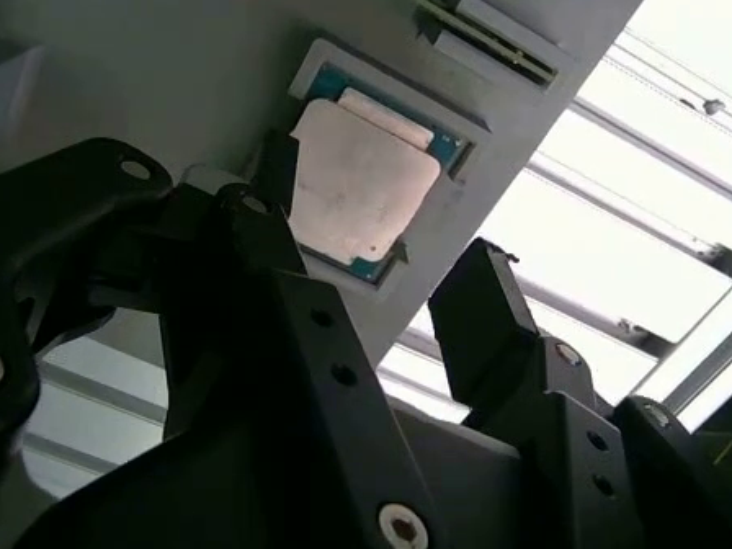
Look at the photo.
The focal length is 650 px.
Would you say the point at (544, 317) is behind the point at (124, 72), depth-wise, from the camera's view?

yes

Need depth of the point at (95, 278) from the camera. Use cm.

9.8 cm

whats closer to the camera the point at (209, 505) or the point at (410, 273)

the point at (209, 505)

Looking at this photo, what's the depth of the point at (634, 146), in cm?

20.6 cm

What's the camera depth reading for the point at (64, 476), in cm?

27.2 cm

